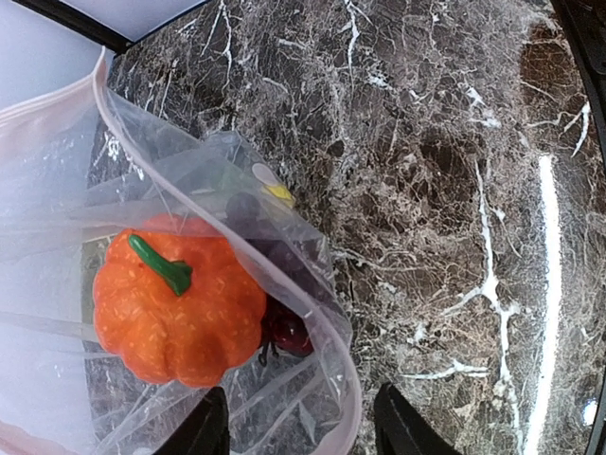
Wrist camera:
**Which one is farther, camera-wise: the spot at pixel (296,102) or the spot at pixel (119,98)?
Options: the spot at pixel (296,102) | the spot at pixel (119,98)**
the spot at pixel (119,98)

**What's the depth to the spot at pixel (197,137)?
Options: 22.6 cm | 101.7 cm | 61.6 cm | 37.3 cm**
37.3 cm

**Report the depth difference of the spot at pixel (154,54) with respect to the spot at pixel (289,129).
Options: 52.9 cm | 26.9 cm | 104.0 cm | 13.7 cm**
13.7 cm

